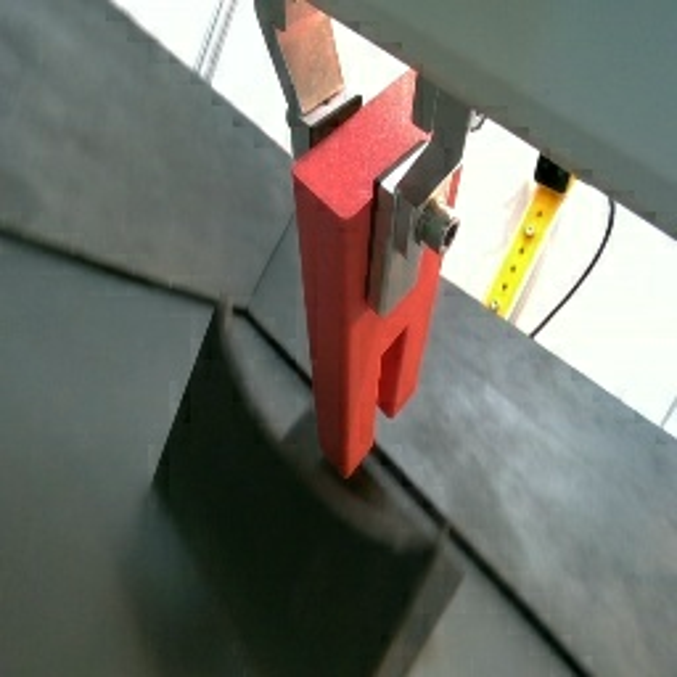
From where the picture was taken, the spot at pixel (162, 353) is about 306 millimetres away.
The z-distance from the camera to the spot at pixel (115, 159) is 373 millimetres.
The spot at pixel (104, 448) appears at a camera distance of 196 millimetres.
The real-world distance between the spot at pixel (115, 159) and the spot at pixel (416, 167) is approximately 356 millimetres.
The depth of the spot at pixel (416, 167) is 106 millimetres.
